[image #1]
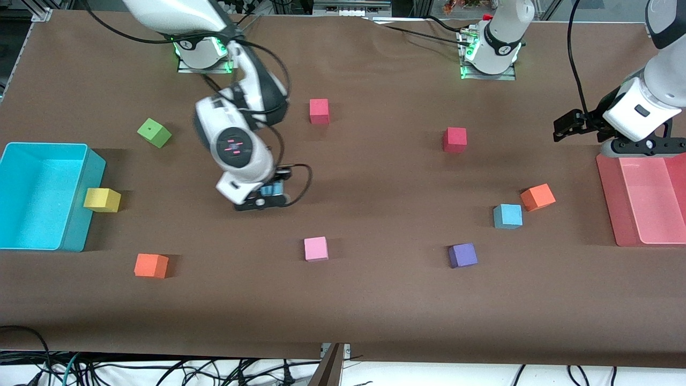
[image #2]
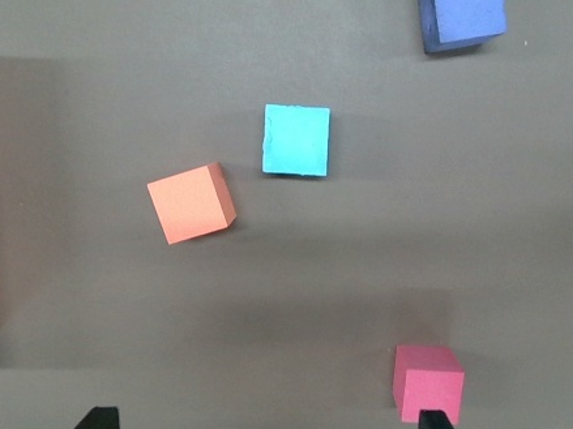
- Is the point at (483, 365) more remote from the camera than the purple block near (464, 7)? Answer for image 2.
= yes
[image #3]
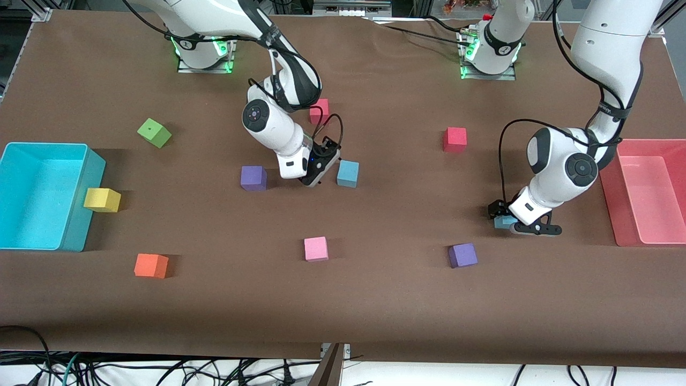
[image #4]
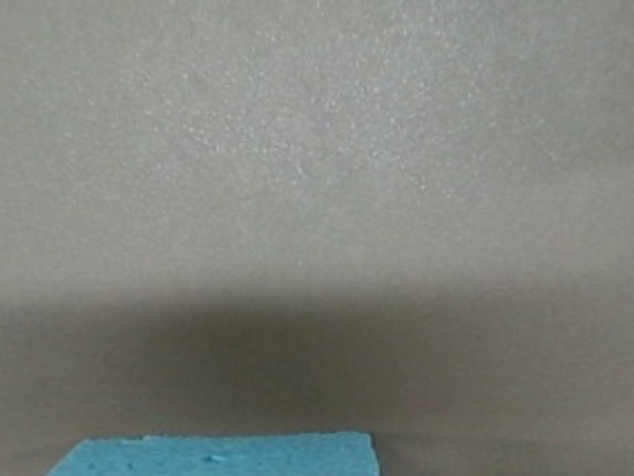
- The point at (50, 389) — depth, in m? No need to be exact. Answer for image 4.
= 0.17
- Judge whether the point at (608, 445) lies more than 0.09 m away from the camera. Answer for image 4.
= yes
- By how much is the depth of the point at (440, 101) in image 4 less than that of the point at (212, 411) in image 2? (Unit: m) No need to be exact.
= 0.40
